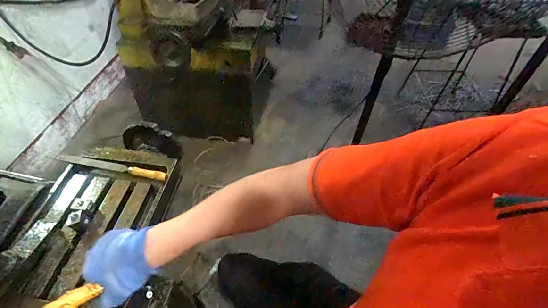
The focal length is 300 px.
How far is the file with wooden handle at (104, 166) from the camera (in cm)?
64.3
